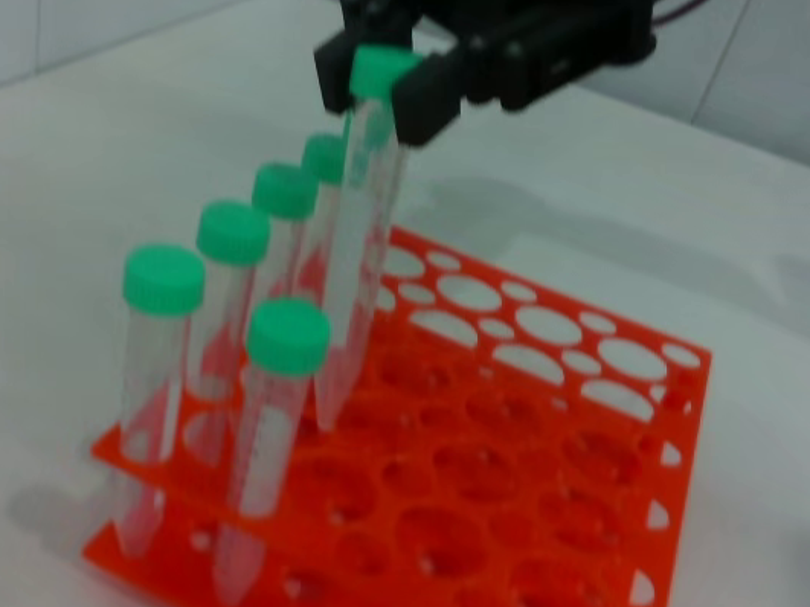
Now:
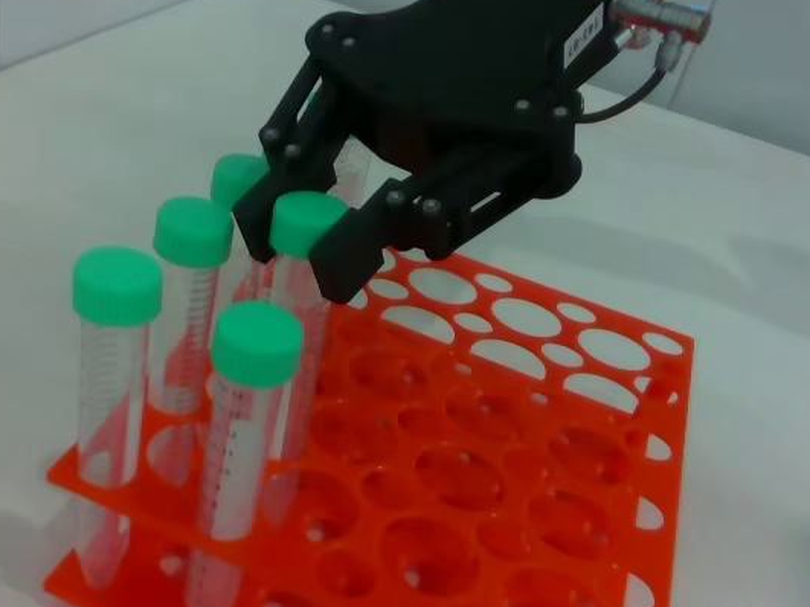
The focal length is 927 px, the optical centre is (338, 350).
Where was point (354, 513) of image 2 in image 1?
[373, 499]
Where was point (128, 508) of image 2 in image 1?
[164, 484]
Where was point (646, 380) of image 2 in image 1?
[662, 390]
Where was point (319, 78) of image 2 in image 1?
moved
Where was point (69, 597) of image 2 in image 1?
[105, 564]
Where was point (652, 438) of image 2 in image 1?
[665, 445]
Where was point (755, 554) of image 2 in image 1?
[761, 561]
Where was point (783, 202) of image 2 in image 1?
out of view
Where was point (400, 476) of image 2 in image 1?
[418, 467]
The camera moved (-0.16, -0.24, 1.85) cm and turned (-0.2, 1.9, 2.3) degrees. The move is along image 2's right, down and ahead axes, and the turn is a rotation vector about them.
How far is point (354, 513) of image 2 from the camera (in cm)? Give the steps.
In image 1: (373, 499)
Lens distortion: small
Corrected for the turn = (373, 499) rotated by (0.2, -1.9, -2.3) degrees = (348, 495)
Parallax in y = 495 - 513 = -18 px
Pixels from centre = 495 - 350 = 145 px
Depth = (focal length * move down - pixels from centre * move ahead) / parallax = (927 * (-0.24) - 145 * 1.85) / (-18) = (-222.48 - 268.25) / (-18) = -490.73 / (-18) = 27.3 cm
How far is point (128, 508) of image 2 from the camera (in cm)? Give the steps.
In image 1: (164, 484)
Lens distortion: small
Corrected for the turn = (164, 484) rotated by (0.2, -1.9, -2.3) degrees = (138, 489)
Parallax in y = 489 - 508 = -19 px
Pixels from centre = 489 - 350 = 139 px
Depth = (focal length * move down - pixels from centre * move ahead) / parallax = (927 * (-0.24) - 139 * 1.85) / (-19) = (-222.48 - 257.15) / (-19) = -479.63 / (-19) = 25.2 cm
